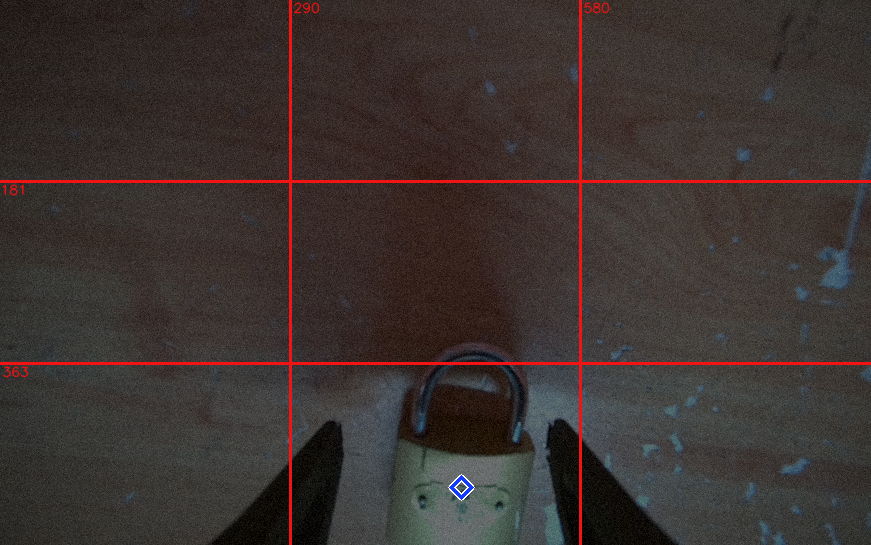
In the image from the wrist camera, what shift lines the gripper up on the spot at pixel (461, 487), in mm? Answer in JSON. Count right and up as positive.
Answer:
{"right_mm": 7, "up_mm": -18}
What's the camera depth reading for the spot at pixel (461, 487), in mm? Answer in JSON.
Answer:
{"value_mm": 99}
